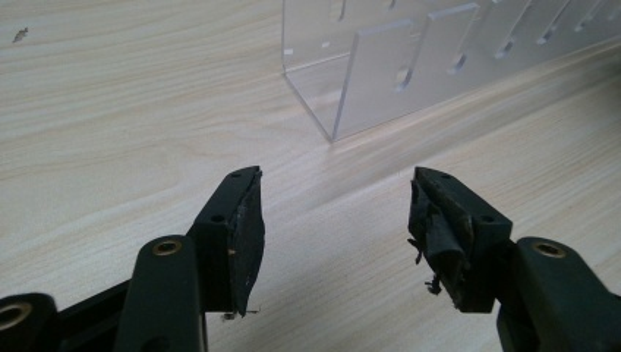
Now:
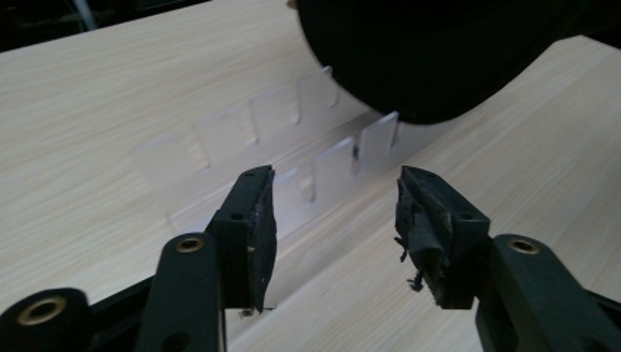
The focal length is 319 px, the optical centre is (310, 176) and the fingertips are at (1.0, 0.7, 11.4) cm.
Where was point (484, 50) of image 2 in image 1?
out of view
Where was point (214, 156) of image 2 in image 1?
[350, 6]
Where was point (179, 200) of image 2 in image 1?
[301, 51]
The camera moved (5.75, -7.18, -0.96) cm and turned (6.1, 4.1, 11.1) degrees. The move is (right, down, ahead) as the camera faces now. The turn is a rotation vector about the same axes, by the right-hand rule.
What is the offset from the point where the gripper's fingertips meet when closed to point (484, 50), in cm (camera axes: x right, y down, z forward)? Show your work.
Same point in image 1: out of view, so can't triangulate
Depth ≈ 16.5 cm
Right of the camera = (x − centre x) × depth ÷ focal length = (484 − 310) × 16.5 ÷ 319 = 9.0 cm
Down from the camera = (y − centre y) × depth ÷ focal length = (50 − 176) × 16.5 ÷ 319 = -6.5 cm
Offset = (right, down, depth) − fingertips = (9.0, -6.5, 16.5) − (1.0, 0.7, 11.4) = (8.0, -7.2, 5.1) cm
Is that point where the fingertips would close? no
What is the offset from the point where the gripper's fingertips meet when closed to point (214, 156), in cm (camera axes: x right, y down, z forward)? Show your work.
Same point in image 1: (350, 6)
Lens distortion: small
Without the rotation = (350, 6) rotated by (-6.1, -4.1, -11.1) degrees = (297, 46)
Parallax in y = 46 − 156 = -110 px
Pixels from centre = 46 − 176 = -130 px
Depth = (focal length × move down − pixels from centre × move ahead) ÷ parallax = (319 × (-7.18) − (-130) × (-0.96)) ÷ (-110) = (-2290.42 − 124.8) ÷ (-110) = -2415.22 ÷ (-110) = 22.0 cm
Right of the camera = (x − centre x) × depth ÷ focal length = (214 − 310) × 22.0 ÷ 319 = -6.6 cm
Down from the camera = (y − centre y) × depth ÷ focal length = (156 − 176) × 22.0 ÷ 319 = -1.4 cm
Offset = (right, down, depth) − fingertips = (-6.6, -1.4, 22.0) − (1.0, 0.7, 11.4) = (-7.6, -2.1, 10.6) cm
Is that point where the fingertips would close? no
